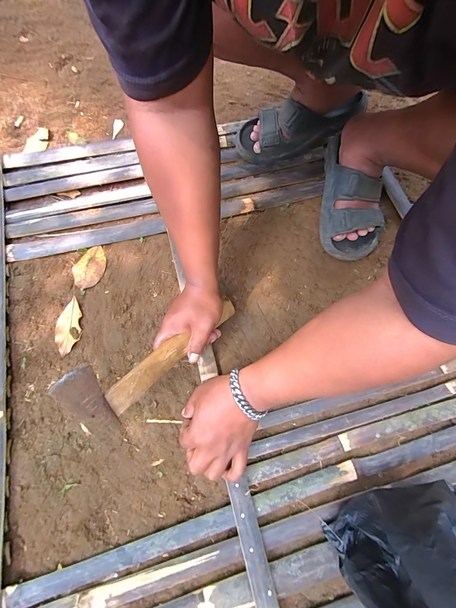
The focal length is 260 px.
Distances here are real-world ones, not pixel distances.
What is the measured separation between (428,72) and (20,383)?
589 mm

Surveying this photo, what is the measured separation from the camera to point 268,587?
32.4 centimetres

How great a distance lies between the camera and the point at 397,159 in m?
0.413

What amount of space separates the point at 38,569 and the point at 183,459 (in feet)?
0.720

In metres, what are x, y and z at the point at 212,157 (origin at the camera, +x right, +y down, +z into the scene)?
(-0.019, -0.170, 0.304)

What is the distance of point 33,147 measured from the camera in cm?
57.1

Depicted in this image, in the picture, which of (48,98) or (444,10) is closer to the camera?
(444,10)

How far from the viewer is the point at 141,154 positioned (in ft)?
0.963

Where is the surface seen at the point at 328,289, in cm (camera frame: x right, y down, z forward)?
(19.0, -2.8, 49.4)

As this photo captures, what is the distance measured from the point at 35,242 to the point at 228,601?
0.631m

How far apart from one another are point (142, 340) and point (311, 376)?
30.2cm

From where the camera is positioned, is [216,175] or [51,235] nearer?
[216,175]

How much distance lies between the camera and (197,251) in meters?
0.351

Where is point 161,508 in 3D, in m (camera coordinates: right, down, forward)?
(-0.094, 0.290, 0.370)

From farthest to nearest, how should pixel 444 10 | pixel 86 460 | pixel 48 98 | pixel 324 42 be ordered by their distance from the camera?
pixel 48 98 → pixel 86 460 → pixel 324 42 → pixel 444 10

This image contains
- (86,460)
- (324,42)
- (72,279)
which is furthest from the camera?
(72,279)

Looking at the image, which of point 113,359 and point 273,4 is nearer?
point 273,4

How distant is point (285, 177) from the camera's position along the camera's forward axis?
1.834 feet

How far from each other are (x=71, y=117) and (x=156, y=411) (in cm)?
69.6

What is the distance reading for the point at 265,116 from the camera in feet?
1.815

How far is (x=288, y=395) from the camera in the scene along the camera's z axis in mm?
290

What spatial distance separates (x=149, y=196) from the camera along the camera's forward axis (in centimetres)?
54.9

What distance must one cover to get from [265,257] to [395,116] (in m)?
0.294
